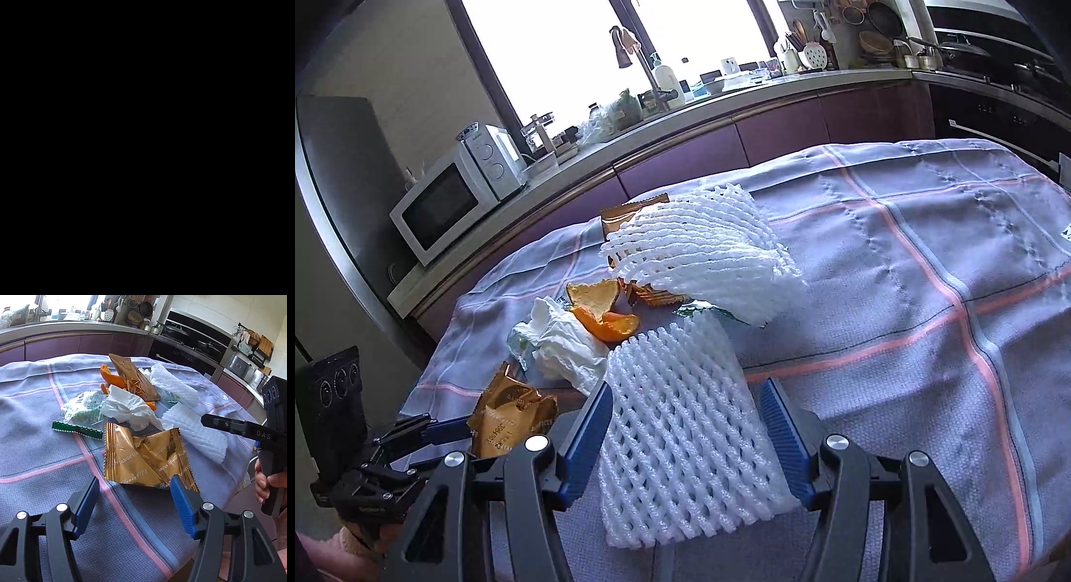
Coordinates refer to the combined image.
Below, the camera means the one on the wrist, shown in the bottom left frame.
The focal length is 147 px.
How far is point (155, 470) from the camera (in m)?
0.131
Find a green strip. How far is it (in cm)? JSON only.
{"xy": [76, 429], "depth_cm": 15.2}
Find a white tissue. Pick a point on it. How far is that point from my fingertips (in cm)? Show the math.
Where the fingertips would meet: at (134, 477), depth ~ 13.1 cm
White tissue: at (128, 407), depth ~ 16.7 cm
Ahead = object depth - fingertip depth = 16.7 - 13.1 = 3.6 cm
Right of the fingertips ~ -0.7 cm
Down from the fingertips ~ -7.1 cm
Straight-line distance = sqrt(ahead**2 + right**2 + down**2) = sqrt(3.6**2 + (-0.7)**2 + (-7.1)**2) = 8.0 cm
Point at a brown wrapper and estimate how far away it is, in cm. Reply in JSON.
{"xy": [133, 376], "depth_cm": 23.1}
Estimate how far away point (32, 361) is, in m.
0.447
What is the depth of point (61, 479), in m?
0.113
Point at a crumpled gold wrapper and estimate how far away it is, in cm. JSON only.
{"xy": [145, 458], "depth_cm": 13.7}
